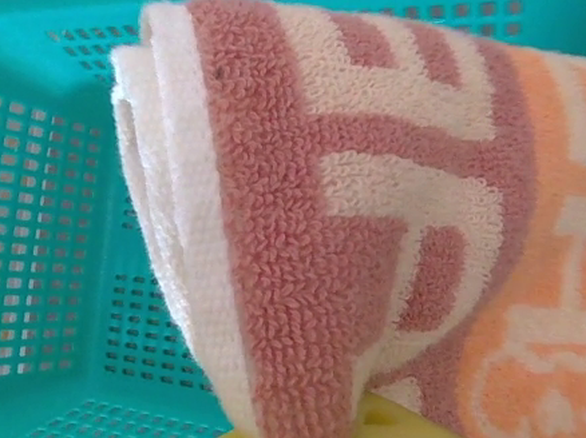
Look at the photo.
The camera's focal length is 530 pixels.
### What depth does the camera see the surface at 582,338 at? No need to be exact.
approximately 0.11 metres

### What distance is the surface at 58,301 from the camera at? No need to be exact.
approximately 0.35 metres

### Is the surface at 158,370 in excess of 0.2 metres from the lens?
yes

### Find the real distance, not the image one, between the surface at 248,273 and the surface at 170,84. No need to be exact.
approximately 0.03 metres

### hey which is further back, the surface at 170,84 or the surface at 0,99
the surface at 0,99

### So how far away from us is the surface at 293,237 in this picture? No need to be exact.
approximately 0.07 metres

